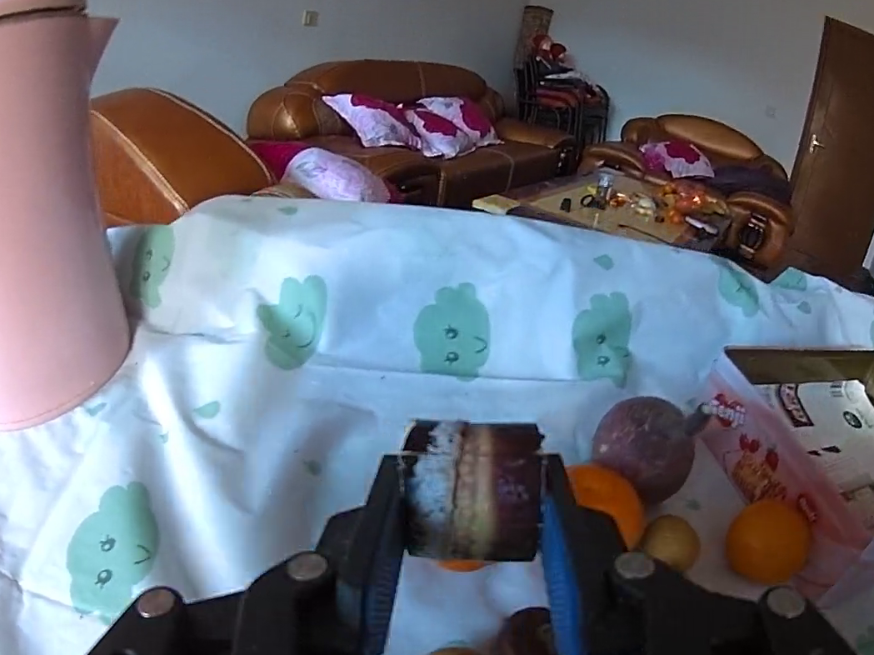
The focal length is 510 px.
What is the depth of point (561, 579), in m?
0.08
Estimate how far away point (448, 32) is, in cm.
323.1
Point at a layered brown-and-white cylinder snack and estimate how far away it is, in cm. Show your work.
Position in the image: (472, 489)
Edges: (467, 560), (472, 422)
Span in pixels = sqrt((472 - 467)^2 + (560 - 422)^2) = 138 px
True span ≈ 3.1 cm
Distance from the camera = focal length * true span / span in pixels = 510 * 3.1 / 138 = 11.5 cm
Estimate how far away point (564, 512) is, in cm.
9.3
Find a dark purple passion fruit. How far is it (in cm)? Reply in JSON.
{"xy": [643, 452], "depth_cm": 20.2}
